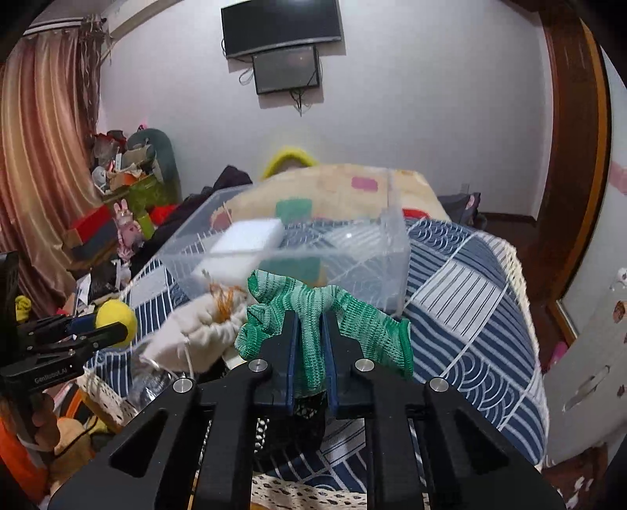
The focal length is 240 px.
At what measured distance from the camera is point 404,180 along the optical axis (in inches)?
30.72

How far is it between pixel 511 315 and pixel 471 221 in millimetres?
1548

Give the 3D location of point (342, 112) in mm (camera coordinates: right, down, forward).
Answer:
(225, -933, 1311)

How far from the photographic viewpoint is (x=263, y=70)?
1.12 metres

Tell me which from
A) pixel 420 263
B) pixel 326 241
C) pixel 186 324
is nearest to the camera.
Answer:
pixel 186 324

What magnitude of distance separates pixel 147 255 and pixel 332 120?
129.3cm

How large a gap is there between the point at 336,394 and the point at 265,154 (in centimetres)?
167.7

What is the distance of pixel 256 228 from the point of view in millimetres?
309

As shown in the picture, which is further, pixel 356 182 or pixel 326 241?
pixel 356 182

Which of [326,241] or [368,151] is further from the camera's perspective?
[368,151]

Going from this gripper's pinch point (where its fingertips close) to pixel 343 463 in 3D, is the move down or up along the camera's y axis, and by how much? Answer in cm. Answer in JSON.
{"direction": "down", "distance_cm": 9.7}

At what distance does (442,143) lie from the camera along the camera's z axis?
4.342 feet

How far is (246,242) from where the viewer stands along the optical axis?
290mm

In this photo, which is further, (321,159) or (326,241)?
(321,159)

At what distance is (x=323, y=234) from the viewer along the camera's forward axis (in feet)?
1.06

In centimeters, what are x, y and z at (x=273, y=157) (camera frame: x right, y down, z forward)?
(-22.3, -70.3, 153.9)

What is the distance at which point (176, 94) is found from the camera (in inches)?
49.68

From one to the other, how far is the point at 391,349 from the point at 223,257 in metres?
0.16

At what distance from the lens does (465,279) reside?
20.8 cm

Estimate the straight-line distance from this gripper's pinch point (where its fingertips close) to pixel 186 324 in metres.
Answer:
0.09

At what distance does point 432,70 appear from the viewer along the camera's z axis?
102.8 centimetres

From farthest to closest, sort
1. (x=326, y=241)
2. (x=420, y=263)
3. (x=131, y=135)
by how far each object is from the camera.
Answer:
(x=131, y=135), (x=326, y=241), (x=420, y=263)

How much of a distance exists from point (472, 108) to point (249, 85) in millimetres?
1513

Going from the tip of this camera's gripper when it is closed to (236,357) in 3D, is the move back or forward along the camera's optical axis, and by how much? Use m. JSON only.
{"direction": "forward", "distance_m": 0.024}

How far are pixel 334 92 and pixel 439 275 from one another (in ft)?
4.81

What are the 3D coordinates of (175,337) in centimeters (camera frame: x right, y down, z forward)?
(-9.3, 5.4, 14.7)

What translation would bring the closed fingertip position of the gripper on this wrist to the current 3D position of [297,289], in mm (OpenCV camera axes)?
(-6, -21, 3)
